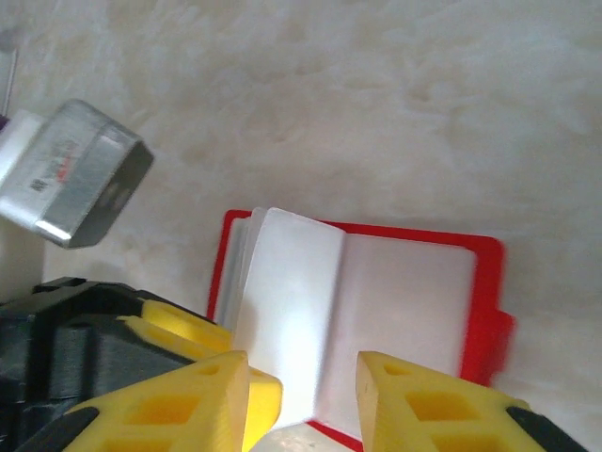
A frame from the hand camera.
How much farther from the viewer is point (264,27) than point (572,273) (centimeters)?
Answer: 9.7
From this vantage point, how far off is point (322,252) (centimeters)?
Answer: 18.0
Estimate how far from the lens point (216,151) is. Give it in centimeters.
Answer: 25.3
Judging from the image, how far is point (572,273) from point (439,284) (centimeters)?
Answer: 5.4
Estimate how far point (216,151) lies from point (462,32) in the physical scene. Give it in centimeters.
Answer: 16.2
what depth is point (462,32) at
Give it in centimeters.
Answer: 18.9
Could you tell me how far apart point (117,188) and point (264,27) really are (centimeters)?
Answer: 18.3
